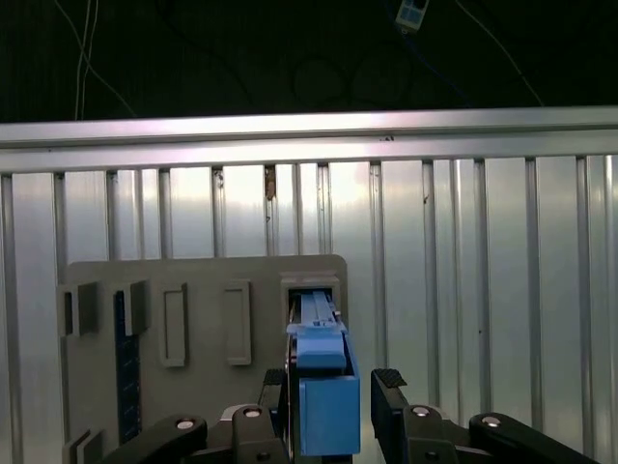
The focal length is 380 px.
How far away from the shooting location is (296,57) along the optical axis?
112.6 cm

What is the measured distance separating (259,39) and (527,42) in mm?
801

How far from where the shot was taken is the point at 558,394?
29.4cm

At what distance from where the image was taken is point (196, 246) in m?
0.29

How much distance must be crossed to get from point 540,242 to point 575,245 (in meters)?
0.03

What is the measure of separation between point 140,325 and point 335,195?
16.9cm

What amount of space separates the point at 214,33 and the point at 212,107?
22.0cm

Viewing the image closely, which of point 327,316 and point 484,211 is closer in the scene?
point 327,316

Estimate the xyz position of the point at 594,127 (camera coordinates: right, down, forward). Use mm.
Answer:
(220, -84, 290)

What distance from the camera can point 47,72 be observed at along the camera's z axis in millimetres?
1124

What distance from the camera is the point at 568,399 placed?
294mm

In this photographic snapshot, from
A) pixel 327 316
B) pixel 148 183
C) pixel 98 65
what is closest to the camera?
pixel 327 316

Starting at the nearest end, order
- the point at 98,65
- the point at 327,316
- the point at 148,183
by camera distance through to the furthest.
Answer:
the point at 327,316 → the point at 148,183 → the point at 98,65

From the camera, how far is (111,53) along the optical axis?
3.683 feet

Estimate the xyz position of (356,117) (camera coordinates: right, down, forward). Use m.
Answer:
(0.038, -0.089, 0.288)

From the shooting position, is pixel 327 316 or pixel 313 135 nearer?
pixel 327 316

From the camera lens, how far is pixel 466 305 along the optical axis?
0.961 ft

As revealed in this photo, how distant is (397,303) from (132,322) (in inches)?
7.50

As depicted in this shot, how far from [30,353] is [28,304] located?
0.04 metres

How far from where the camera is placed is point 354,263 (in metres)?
0.29

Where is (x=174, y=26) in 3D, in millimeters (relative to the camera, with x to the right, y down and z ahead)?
(-392, -620, 1123)

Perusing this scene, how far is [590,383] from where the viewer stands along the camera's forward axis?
0.29 m

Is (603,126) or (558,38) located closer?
(603,126)
